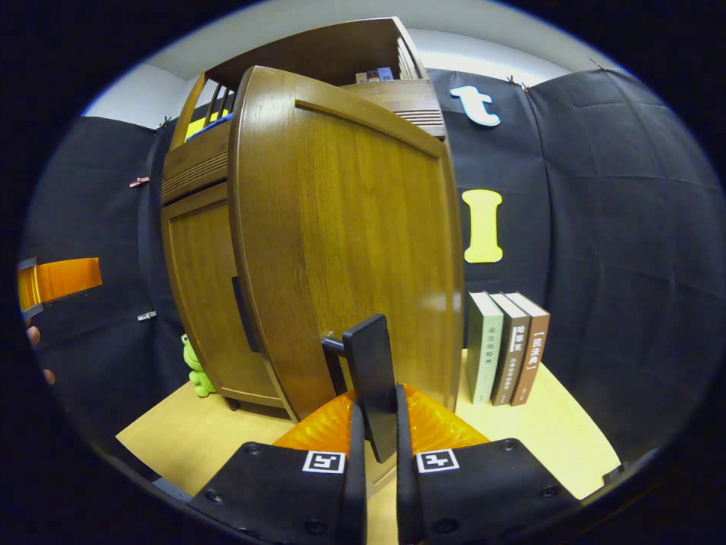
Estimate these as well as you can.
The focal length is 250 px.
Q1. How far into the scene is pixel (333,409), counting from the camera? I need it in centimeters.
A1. 10.6

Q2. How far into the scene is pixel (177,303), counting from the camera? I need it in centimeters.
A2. 40.6

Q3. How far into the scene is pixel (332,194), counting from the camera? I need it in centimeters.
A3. 15.2

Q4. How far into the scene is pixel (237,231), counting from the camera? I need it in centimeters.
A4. 10.3

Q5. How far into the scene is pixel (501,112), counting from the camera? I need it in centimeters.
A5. 70.4

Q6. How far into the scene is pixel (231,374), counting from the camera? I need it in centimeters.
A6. 45.1

